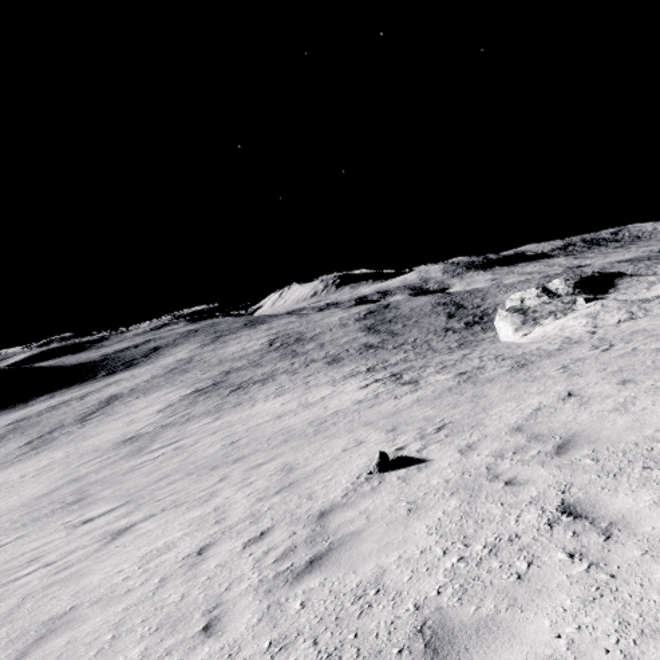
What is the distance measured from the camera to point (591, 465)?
5667 mm

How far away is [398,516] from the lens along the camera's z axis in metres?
6.29

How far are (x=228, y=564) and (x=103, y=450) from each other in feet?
117

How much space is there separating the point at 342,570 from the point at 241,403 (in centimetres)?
3600

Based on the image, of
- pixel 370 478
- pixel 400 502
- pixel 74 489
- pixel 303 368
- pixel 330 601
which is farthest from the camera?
pixel 303 368

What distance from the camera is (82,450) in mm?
41617

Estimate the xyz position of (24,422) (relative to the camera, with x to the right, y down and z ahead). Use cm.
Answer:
(-4786, 1435, 7047)

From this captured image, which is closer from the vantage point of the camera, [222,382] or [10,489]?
[10,489]

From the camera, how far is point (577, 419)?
309 inches

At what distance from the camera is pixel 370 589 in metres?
4.61

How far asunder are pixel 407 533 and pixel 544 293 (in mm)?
48101

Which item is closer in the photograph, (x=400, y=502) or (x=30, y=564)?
(x=400, y=502)

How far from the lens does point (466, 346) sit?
44.6m

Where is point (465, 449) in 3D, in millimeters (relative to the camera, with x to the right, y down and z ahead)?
(2627, 2286, 8382)

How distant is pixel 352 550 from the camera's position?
18.6ft

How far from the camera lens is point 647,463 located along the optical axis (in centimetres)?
513

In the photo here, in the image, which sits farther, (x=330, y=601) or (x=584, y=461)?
(x=584, y=461)

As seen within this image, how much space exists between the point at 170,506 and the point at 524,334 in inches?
1390

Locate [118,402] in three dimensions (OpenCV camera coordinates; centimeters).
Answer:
(-3133, 1061, 6593)

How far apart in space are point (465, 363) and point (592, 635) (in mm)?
24461

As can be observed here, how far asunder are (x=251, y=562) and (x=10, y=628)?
401 centimetres

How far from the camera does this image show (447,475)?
23.7ft

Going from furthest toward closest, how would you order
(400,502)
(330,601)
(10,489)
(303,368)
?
1. (303,368)
2. (10,489)
3. (400,502)
4. (330,601)
